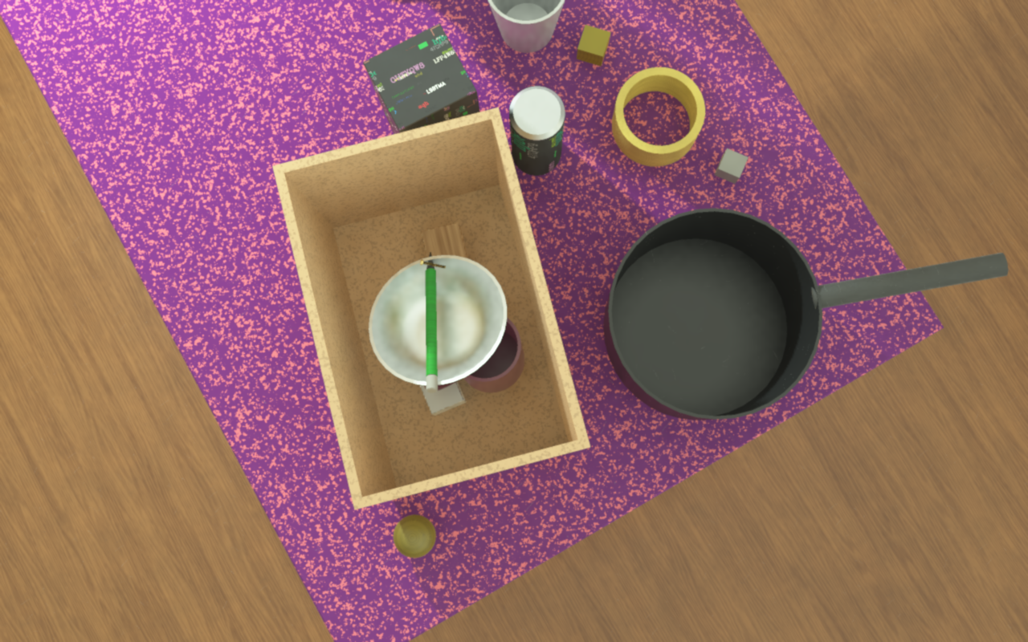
Estimate the camera's range to the spot at (773, 282).

Approximately 1.077 m.

Checking: how far is the spot at (494, 244) from the spot at (386, 600)?

Just about 0.384 m.

How far from the camera would you say the pen seen at (431, 329) is?

I'd say 0.935 m.

From the camera, how far is the cube seen at (444, 241)?

It's about 1.050 m away.

